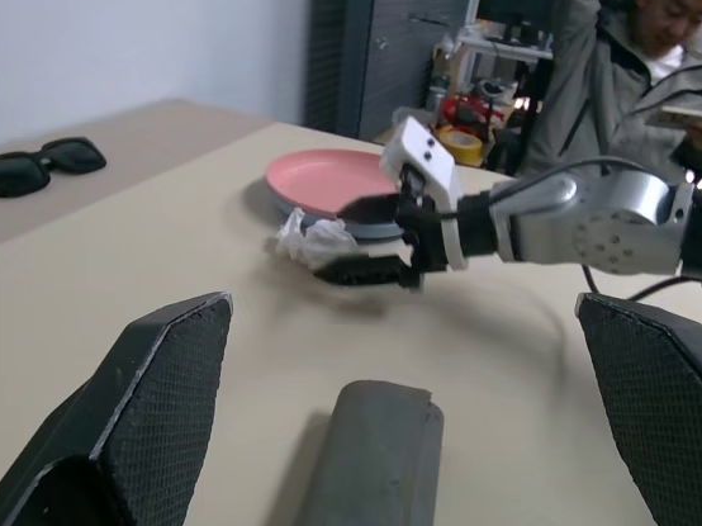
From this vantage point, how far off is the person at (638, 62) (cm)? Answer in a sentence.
The z-distance from the camera to the person at (638, 62) is 116.5 centimetres.
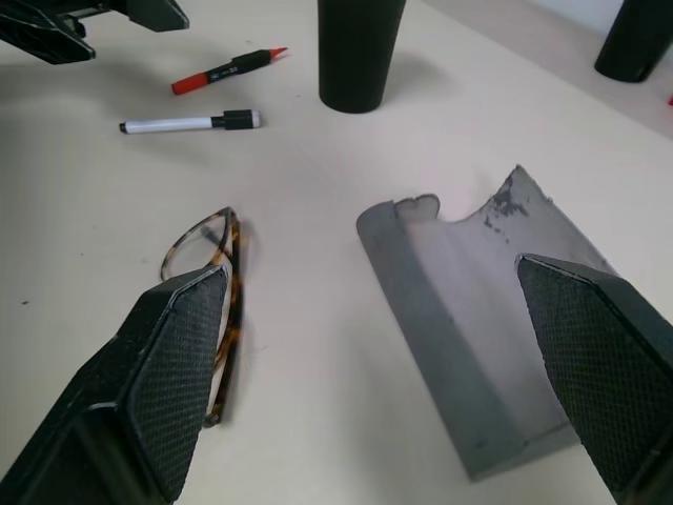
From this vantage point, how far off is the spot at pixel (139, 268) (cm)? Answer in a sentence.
The z-distance from the camera to the spot at pixel (139, 268) is 23.9 centimetres.
